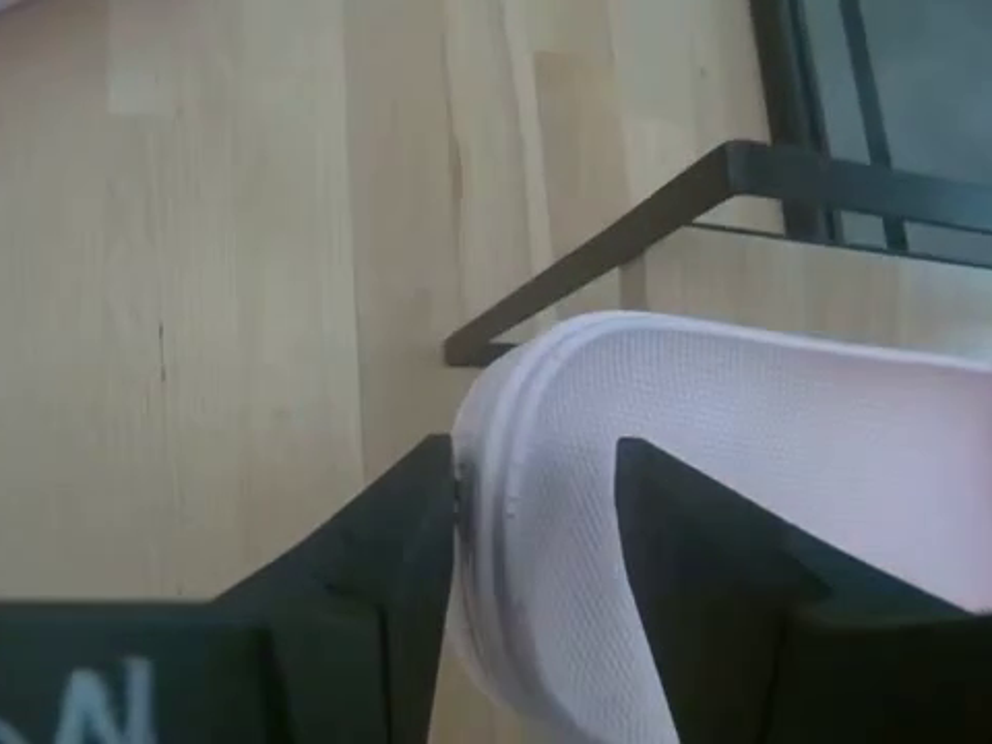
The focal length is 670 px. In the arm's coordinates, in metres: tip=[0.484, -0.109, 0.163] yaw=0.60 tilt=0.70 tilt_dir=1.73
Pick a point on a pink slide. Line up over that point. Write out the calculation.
Pink slide: pixel (945, 463)
Going straight down, the gripper lands at: (528, 485)
Gap right in the image ≈ 0.117 m
Gap up in the image ≈ 0.010 m
Image right, in the arm's axes = (cos(yaw), sin(yaw)) = (cos(0.60), sin(0.60)) = (0.825, 0.565)
Image up, in the arm's axes = (-sin(yaw), cos(yaw)) = (-0.565, 0.825)
Move = gap right · image right + gap up · image up = 0.117 · (0.825, 0.565) + 0.010 · (-0.565, 0.825) = (0.091, 0.074) m
Target = tip + move = (0.484, -0.109) + (0.091, 0.074) = (0.575, -0.035) m
Length of the move = √(0.091² + 0.074²) = 0.117 m
Lined up before moving (within 0.02 m)? 0.117 ≥ 0.02, so no
